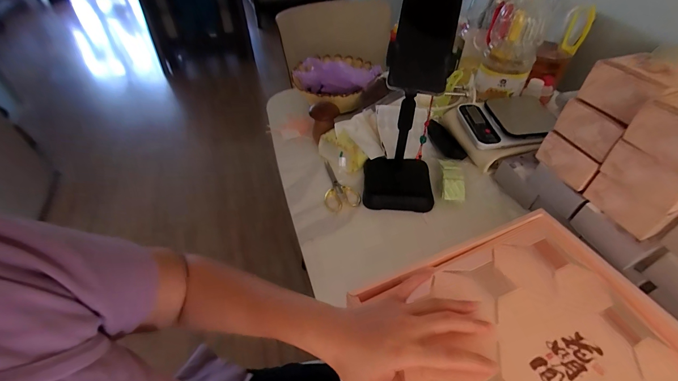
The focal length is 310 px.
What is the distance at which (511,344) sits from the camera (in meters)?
0.318

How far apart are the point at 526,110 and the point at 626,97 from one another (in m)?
0.355

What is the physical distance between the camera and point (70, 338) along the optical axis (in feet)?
0.674

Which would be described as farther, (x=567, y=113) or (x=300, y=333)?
(x=567, y=113)

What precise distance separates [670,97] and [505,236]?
0.228 meters

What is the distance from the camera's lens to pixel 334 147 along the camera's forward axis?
614 mm

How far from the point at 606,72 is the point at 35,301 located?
0.582 m

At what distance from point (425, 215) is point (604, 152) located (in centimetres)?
25.2

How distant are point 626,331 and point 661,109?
0.791 ft

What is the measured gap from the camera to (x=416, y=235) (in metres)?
0.535

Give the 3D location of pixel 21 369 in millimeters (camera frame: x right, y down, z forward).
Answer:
(-176, 100, 174)

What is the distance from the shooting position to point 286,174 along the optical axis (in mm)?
632

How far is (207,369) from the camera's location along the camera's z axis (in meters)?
0.520

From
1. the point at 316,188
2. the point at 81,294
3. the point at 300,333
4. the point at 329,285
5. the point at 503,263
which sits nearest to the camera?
the point at 81,294

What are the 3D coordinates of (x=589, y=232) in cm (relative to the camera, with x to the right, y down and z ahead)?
(35.5, 6.0, 44.4)

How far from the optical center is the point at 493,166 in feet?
1.920

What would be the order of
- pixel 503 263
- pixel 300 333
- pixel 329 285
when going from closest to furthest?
pixel 300 333
pixel 503 263
pixel 329 285

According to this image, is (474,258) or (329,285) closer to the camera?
(474,258)

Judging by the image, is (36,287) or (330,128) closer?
(36,287)

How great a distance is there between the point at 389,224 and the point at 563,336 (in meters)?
0.274

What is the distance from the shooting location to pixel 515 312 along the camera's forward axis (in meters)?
0.347

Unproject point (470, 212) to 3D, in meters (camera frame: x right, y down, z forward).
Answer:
(0.223, 0.038, 0.529)

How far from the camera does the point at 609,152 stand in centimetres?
38.7
